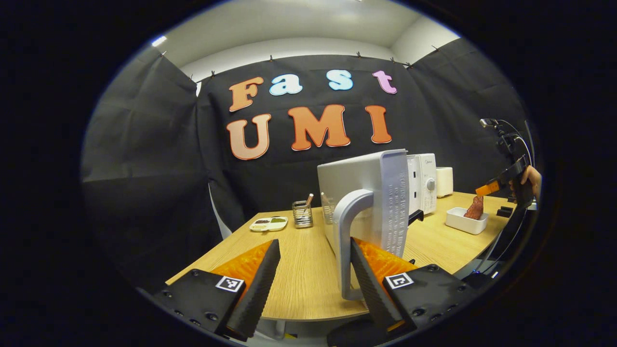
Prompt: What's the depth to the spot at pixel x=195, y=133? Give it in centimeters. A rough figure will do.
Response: 87 centimeters.

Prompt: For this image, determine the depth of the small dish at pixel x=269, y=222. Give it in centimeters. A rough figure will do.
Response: 65 centimeters.

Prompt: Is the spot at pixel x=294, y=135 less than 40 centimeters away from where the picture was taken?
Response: No.

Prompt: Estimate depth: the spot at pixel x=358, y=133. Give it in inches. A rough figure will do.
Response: 37 inches.

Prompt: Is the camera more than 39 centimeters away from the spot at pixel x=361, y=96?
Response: Yes.

